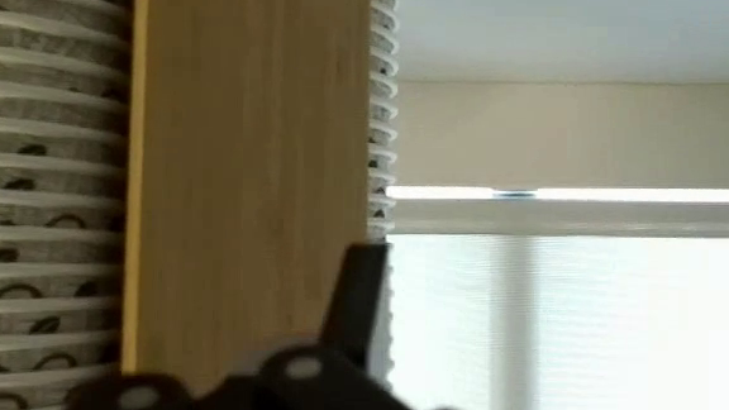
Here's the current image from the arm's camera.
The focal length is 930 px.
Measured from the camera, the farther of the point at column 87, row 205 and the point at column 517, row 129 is the point at column 517, row 129.
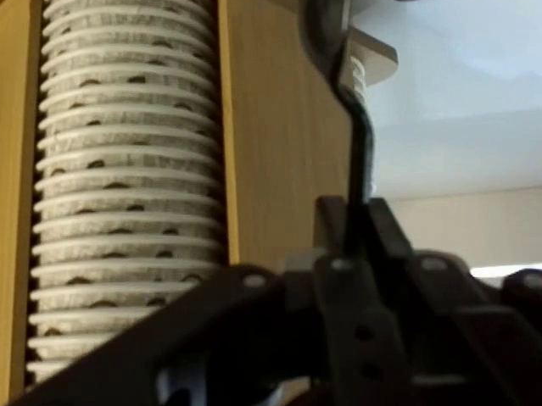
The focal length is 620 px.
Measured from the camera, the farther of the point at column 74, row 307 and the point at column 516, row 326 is the point at column 74, row 307.
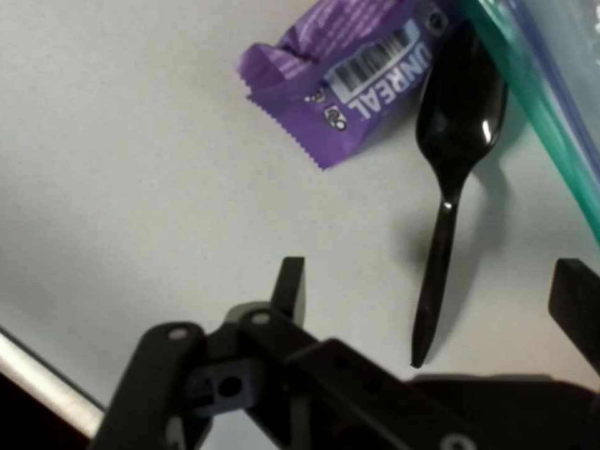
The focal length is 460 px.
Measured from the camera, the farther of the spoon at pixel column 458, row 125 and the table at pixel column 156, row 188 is the table.
